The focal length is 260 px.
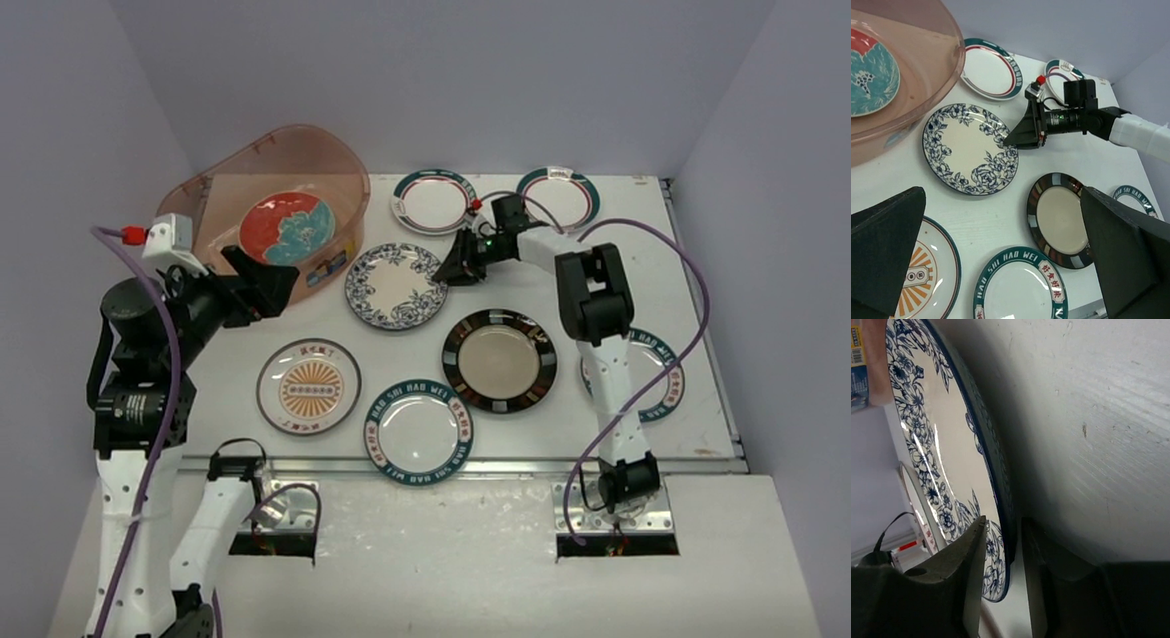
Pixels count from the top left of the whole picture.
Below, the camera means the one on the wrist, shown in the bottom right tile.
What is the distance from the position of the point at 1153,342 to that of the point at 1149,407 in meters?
0.015

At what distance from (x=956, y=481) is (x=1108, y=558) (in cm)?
15.2

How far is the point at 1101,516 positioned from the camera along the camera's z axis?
0.094 metres

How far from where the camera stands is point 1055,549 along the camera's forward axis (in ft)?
0.303

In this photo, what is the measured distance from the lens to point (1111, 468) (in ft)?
0.275

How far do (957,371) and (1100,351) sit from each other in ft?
0.198

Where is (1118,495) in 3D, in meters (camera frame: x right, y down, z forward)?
(0.035, 0.006, 0.085)

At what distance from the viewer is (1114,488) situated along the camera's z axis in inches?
3.36

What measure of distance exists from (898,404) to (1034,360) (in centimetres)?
20.1

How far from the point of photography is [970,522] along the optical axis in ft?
0.735

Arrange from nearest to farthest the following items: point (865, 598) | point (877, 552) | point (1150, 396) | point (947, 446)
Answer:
point (865, 598)
point (1150, 396)
point (947, 446)
point (877, 552)

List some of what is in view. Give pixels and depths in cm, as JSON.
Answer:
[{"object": "plate", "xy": [924, 445], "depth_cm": 26.6}]

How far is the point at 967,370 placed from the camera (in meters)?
0.114

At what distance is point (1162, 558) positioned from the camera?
78 millimetres

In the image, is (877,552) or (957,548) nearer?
(957,548)

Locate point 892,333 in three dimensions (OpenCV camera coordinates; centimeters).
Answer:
(-8.5, -10.4, 18.6)

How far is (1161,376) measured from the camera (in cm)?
6.2

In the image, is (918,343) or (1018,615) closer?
(918,343)
